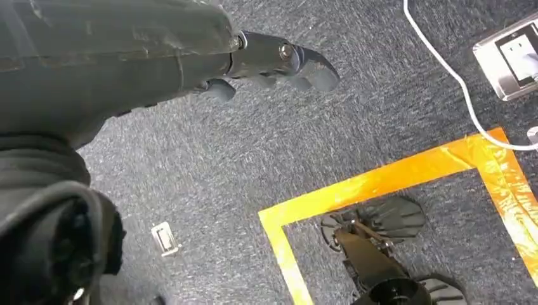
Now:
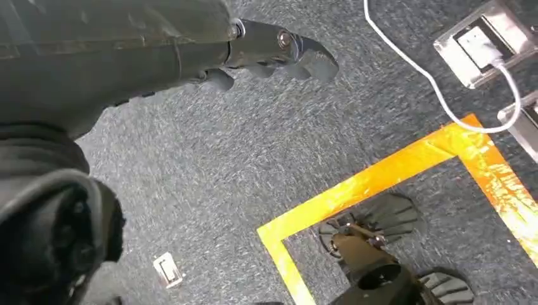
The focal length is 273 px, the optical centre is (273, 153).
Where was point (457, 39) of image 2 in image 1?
[499, 46]
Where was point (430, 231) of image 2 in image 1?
[434, 238]
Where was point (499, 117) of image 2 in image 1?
[529, 134]
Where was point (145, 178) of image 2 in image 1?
[150, 147]
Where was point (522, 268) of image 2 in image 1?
[521, 286]
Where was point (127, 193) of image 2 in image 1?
[131, 159]
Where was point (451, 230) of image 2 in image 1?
[456, 240]
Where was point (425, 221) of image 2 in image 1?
[430, 228]
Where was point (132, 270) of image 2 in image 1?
[130, 234]
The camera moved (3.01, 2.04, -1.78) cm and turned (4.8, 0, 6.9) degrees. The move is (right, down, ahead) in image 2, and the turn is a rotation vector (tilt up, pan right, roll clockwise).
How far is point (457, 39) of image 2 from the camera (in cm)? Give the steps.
Same point in image 1: (499, 46)
Lens distortion: small
With the camera's turn undone = (499, 46) rotated by (-4.8, 0, -6.9) degrees = (479, 46)
Disparity in x = 479 - 457 = 22 px
Pixels from centre = 479 - 273 = 206 px
Depth = (focal length * move right - pixels from centre * move ahead) / disparity = (273 * 3.01 - 206 * (-1.78)) / 22 = (821.73 - (-366.68)) / 22 = 1188.41 / 22 = 54.0 cm
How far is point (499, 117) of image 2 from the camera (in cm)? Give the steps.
Same point in image 1: (529, 134)
Lens distortion: small
With the camera's turn undone = (529, 134) rotated by (-4.8, 0, -6.9) degrees = (524, 126)
Disparity in x = 524 - 499 = 25 px
Pixels from centre = 524 - 273 = 251 px
Depth = (focal length * move right - pixels from centre * move ahead) / disparity = (273 * 3.01 - 251 * (-1.78)) / 25 = (821.73 - (-446.78)) / 25 = 1268.51 / 25 = 50.7 cm
